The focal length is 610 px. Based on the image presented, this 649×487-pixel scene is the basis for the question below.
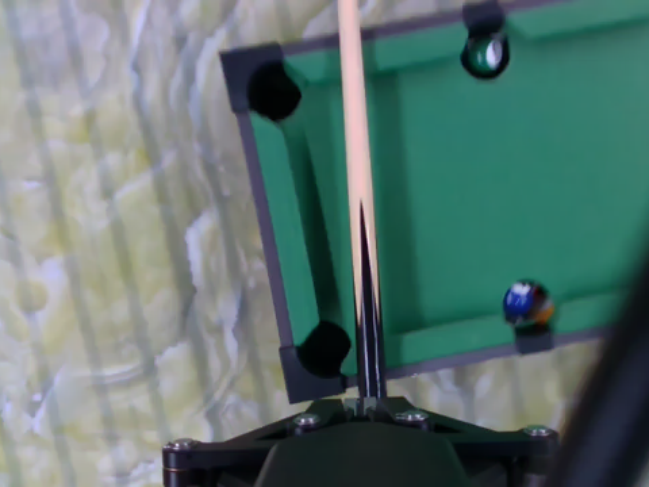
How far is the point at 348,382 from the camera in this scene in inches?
16.29

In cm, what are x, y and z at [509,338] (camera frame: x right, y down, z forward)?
(12.7, 6.6, 41.3)

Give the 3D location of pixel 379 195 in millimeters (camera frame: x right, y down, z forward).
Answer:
(38, -34, 426)

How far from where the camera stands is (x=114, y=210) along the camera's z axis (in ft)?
1.596

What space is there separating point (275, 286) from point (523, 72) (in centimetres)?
22.6

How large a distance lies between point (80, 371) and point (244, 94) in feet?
0.842

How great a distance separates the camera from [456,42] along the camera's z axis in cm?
40.2

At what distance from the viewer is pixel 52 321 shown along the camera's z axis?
1.611 ft

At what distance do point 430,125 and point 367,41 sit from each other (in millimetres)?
71

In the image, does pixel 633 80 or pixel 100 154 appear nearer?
pixel 633 80

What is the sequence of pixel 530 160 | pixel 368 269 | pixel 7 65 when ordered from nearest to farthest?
pixel 368 269
pixel 530 160
pixel 7 65

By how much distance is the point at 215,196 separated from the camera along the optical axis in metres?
0.484

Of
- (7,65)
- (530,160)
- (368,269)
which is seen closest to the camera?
(368,269)

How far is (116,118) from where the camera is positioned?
48.3 centimetres

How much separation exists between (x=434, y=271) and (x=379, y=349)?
7.2 cm

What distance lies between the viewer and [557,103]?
42.0 cm

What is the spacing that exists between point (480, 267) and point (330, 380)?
13.2 centimetres

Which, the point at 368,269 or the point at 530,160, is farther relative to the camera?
the point at 530,160

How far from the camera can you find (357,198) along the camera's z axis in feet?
1.296

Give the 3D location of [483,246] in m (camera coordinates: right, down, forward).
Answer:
(0.113, 0.002, 0.427)

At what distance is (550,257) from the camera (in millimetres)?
427

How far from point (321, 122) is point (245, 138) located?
0.054m
